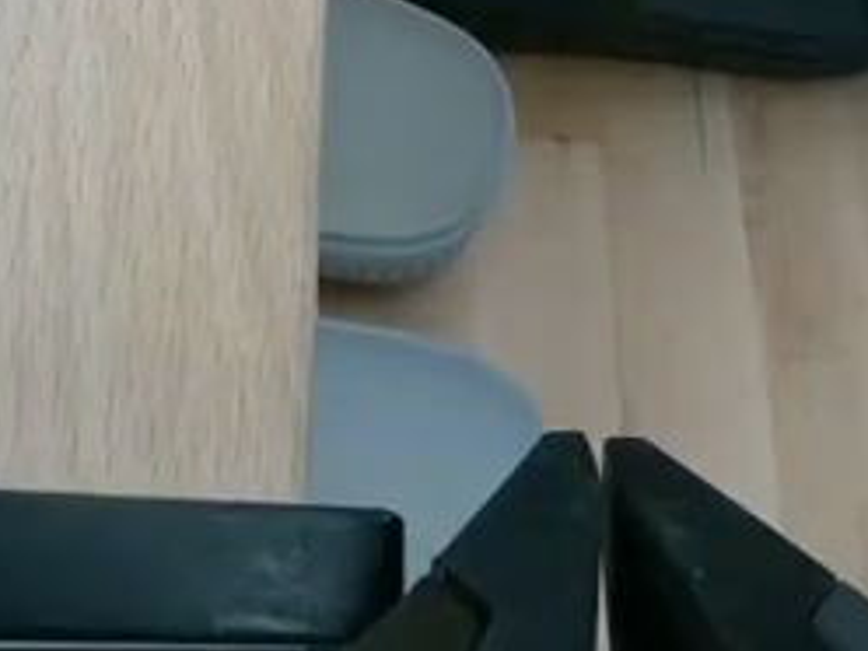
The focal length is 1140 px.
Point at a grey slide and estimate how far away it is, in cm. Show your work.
Location: (421, 113)
Opposite edges: (412, 277), (422, 11)
Size in the image = √((422 - 412)² + (277 - 11)²) = 266 px
True size ≈ 7.2 cm
Distance = focal length · true size / size in the image = 1140 · 7.2 / 266 = 30.9 cm
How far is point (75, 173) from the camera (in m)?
0.130
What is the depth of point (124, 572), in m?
0.087
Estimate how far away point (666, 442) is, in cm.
30.8
